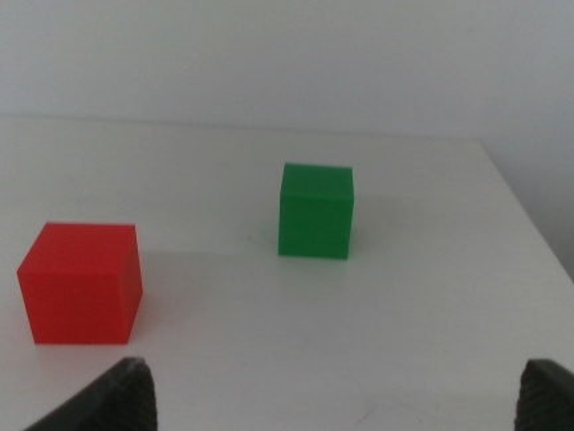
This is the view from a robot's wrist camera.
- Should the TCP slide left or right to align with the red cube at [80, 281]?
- left
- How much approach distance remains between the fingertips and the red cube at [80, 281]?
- 7.5 inches
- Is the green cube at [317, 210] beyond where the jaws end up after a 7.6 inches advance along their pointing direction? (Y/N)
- Y
